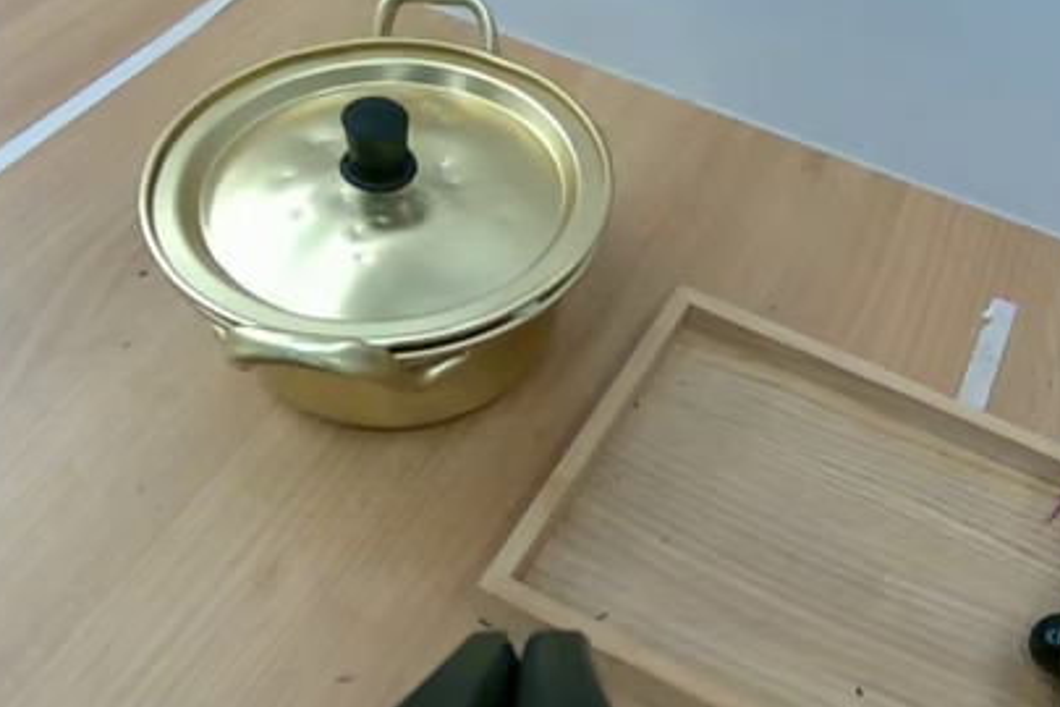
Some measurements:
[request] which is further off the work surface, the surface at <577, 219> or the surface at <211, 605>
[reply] The surface at <577, 219>.
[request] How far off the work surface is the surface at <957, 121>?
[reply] 4.2 cm.
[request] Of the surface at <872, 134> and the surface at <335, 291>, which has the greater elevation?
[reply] The surface at <335, 291>.
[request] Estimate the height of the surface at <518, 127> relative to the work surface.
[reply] 6.9 cm.
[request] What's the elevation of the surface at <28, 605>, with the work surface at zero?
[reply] 0.0 cm.
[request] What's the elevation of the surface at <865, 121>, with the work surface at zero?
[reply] 2.5 cm.
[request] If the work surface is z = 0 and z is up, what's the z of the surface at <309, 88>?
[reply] 6.9 cm.
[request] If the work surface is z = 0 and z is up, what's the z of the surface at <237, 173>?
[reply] 7.0 cm.
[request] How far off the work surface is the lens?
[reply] 33.2 cm.
